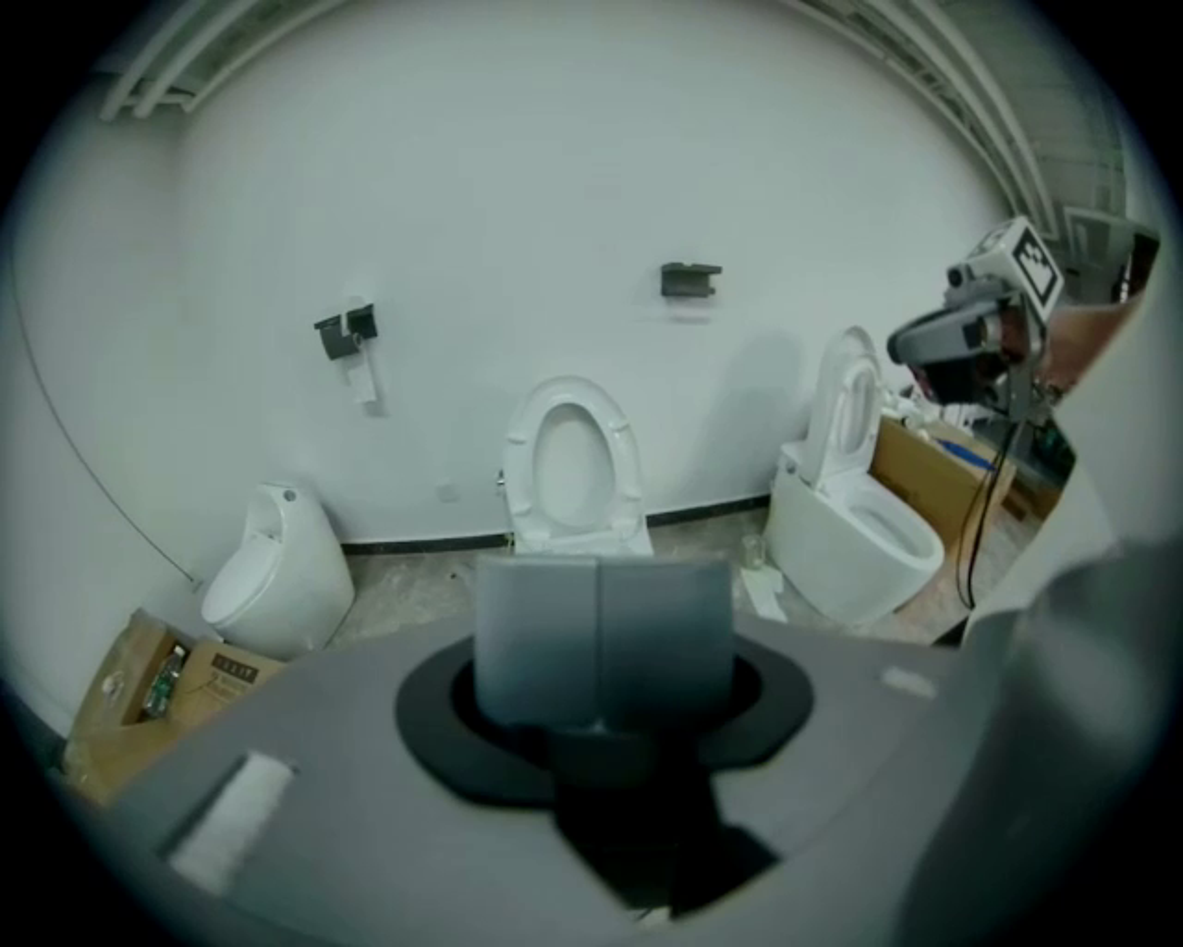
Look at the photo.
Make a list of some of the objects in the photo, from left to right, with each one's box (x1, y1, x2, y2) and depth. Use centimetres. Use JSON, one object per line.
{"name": "white toilet paper", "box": [346, 348, 377, 405], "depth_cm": 74.1}
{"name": "white toilet", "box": [503, 377, 652, 557], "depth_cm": 72.6}
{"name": "black toilet paper holder", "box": [660, 263, 723, 298], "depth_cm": 74.0}
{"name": "white toilet paper", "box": [741, 566, 787, 623], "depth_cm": 95.9}

